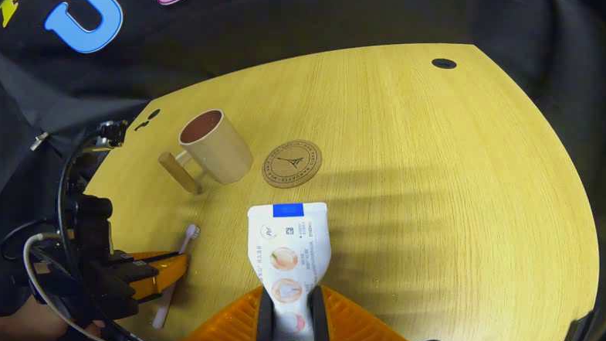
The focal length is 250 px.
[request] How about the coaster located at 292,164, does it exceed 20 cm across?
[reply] No.
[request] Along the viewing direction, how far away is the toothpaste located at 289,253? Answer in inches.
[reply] Approx. 5.3 in.
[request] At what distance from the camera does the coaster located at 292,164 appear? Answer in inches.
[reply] Approx. 14.4 in.
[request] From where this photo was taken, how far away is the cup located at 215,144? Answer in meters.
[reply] Approx. 0.339 m.
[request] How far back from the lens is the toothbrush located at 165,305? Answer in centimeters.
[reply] Approx. 28.1 cm.
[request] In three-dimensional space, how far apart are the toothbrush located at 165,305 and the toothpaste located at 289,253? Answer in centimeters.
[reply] Approx. 26.9 cm.
